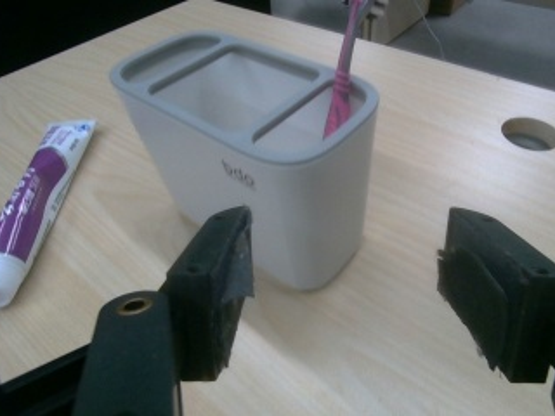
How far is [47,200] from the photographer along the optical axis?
306mm

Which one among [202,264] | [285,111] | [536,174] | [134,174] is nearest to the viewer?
[202,264]

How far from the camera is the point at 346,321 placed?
0.737ft

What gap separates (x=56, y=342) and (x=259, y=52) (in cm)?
21.4

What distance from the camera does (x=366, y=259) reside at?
0.253 metres

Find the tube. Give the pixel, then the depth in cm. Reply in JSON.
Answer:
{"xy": [21, 212], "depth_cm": 27.7}

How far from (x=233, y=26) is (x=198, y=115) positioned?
0.345 meters

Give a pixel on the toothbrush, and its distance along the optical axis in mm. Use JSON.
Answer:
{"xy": [344, 78], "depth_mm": 190}

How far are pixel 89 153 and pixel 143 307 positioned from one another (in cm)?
34.0

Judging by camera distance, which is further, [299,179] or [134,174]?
[134,174]

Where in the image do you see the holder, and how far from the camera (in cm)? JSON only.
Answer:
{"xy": [245, 163], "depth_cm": 17.1}

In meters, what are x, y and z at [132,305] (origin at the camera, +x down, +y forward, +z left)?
(0.017, 0.069, 0.025)

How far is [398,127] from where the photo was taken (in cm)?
34.5

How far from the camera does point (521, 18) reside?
6.355 ft

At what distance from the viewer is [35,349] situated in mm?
239

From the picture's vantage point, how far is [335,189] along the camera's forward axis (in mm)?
180

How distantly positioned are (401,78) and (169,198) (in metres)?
0.275

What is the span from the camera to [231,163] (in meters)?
0.180

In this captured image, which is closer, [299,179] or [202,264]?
[202,264]

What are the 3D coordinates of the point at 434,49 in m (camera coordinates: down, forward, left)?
(-0.787, 1.794, -0.779)
